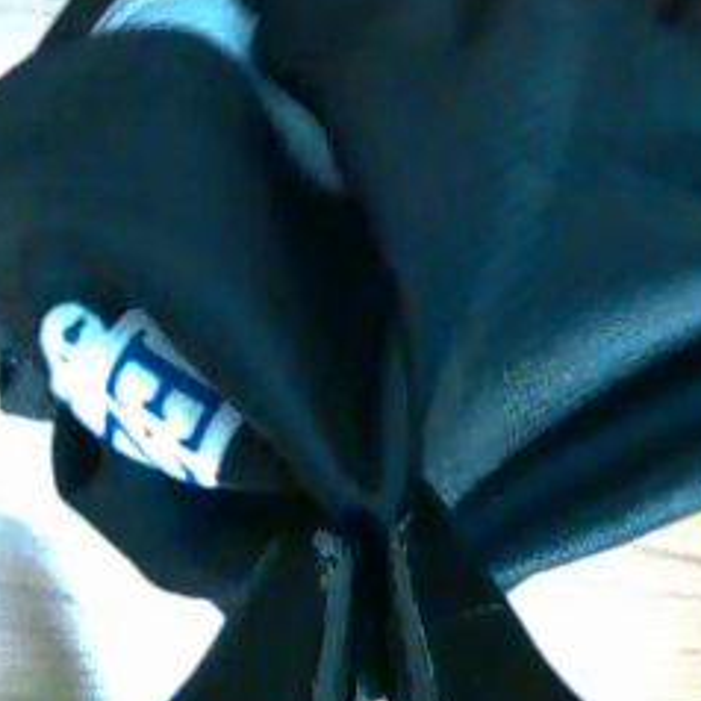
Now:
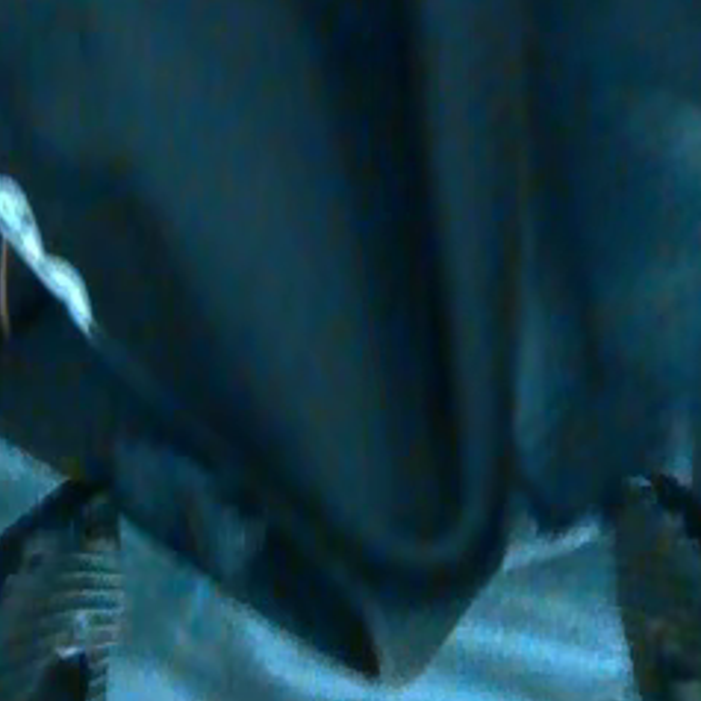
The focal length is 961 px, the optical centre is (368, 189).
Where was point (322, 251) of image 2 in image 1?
out of view
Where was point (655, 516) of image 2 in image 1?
on the gripper
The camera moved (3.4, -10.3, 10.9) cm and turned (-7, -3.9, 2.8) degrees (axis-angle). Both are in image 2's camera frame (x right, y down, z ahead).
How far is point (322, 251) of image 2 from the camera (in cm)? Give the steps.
Match in image 1: out of view, so can't triangulate
Estimated depth ≈ 12.2 cm
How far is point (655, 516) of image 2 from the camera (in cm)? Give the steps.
Match in image 1: it moves with the camera, so can't triangulate
Estimated depth ≈ 8.4 cm
